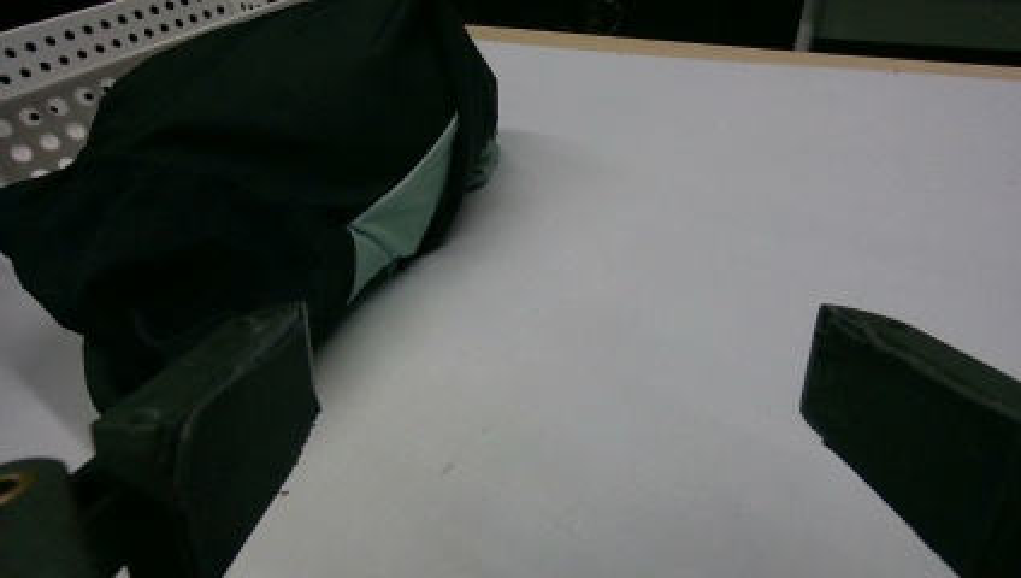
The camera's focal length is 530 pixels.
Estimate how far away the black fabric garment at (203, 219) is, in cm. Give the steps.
Real span ≈ 19.7 cm
Edges: (51, 313), (476, 51)
Span in the image = √((476 − 51)² + (313 − 51)²) = 499 px
Depth = focal length × real span ÷ span in the image = 530 × 19.7 ÷ 499 = 20.9 cm
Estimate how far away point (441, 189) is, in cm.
25.5
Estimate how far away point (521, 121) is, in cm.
37.2
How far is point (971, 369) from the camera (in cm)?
6.6
